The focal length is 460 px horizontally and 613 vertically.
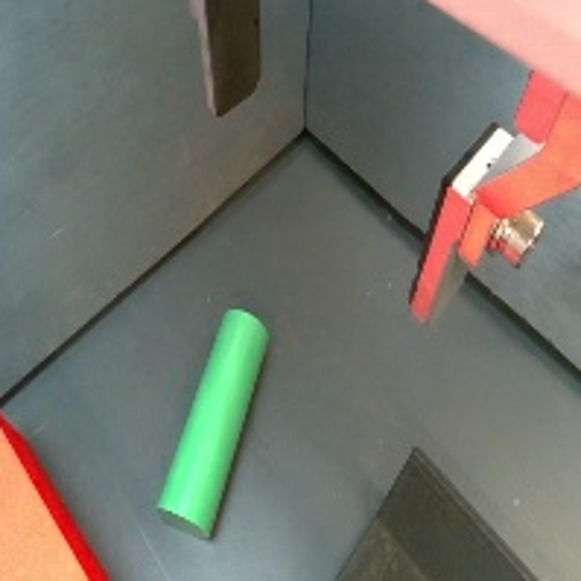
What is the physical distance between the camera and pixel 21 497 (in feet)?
0.75

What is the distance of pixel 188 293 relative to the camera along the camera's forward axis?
0.34 m

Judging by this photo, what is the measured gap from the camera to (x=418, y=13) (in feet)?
1.14

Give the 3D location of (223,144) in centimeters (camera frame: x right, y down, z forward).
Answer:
(-5.4, -8.8, 36.3)

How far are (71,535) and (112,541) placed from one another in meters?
0.03

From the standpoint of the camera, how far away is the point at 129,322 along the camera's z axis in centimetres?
33.0

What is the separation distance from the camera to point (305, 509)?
0.27 m

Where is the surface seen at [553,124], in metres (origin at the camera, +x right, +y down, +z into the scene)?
(0.049, -0.023, 0.084)

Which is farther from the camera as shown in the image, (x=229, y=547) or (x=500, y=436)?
(x=500, y=436)

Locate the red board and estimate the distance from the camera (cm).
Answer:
[16, 553], 21.8 cm

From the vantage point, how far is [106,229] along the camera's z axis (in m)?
0.32

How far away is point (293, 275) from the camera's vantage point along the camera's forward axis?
346 millimetres

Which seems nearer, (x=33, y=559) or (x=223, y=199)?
(x=33, y=559)

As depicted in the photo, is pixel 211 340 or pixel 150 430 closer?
pixel 150 430

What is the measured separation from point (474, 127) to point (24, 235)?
1.038ft

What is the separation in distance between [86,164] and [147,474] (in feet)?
0.53

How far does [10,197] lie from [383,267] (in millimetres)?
260

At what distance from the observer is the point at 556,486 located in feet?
0.91
